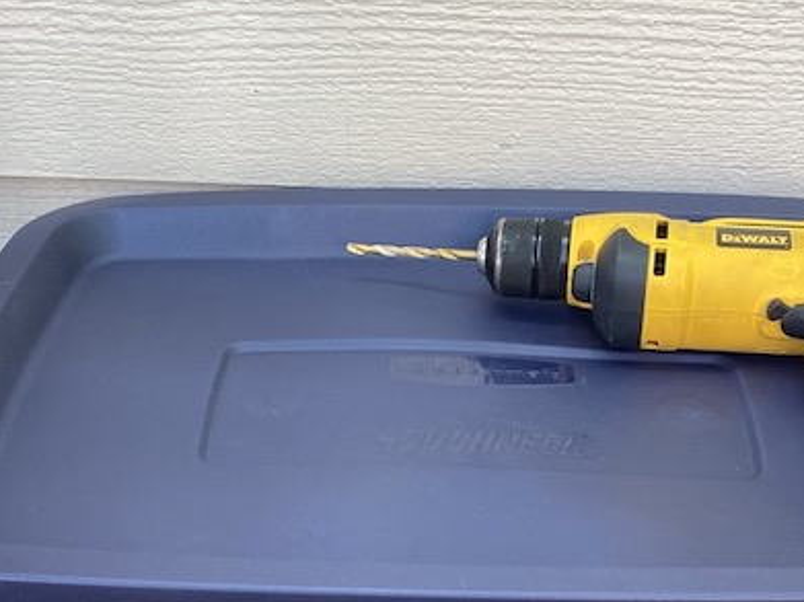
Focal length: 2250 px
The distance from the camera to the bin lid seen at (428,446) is 110.6 cm.
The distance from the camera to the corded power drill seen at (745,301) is 113.2 cm.
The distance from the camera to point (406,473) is 108.5 cm.
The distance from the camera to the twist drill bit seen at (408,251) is 122.7 cm.
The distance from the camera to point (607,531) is 105.7 cm.
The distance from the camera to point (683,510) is 107.2 cm.
